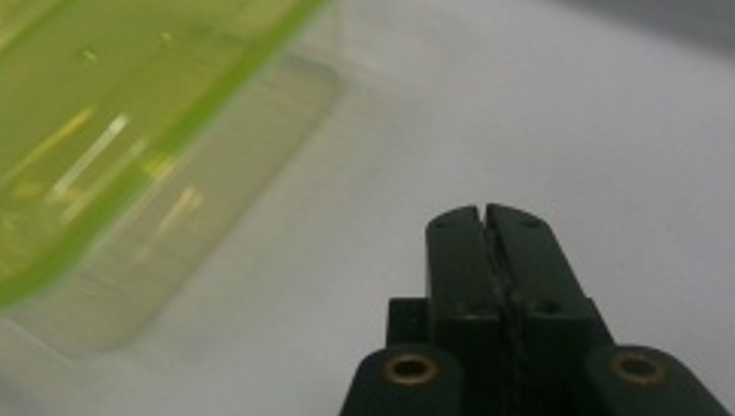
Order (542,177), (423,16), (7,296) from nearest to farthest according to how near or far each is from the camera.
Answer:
1. (7,296)
2. (542,177)
3. (423,16)

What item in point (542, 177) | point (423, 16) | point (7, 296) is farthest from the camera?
point (423, 16)

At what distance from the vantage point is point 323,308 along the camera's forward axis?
0.188m

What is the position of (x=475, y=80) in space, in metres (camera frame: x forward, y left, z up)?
(0.231, -0.038, 0.045)

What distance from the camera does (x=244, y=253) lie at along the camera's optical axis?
205 mm

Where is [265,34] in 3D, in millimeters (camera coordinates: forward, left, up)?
(193, 29, 49)

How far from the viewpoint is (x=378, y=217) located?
8.01 inches

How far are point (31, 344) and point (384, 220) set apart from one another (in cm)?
10.8

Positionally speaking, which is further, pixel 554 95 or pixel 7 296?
pixel 554 95

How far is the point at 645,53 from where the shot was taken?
8.79 inches

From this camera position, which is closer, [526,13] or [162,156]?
[162,156]

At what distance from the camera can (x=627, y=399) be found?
0.062 metres

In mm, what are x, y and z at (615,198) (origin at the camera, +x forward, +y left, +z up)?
(190, -74, 3)

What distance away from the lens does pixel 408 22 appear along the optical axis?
0.842 ft

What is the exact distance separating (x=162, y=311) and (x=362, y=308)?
0.060 metres

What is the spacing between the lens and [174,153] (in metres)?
0.178

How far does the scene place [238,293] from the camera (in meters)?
0.197

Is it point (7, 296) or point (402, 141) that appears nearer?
point (7, 296)

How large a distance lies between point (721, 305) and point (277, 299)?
122 mm

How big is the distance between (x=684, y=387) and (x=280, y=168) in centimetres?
17.3

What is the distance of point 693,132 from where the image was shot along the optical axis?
0.199m

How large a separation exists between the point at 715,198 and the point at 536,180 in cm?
5.2

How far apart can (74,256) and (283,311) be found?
0.185 feet
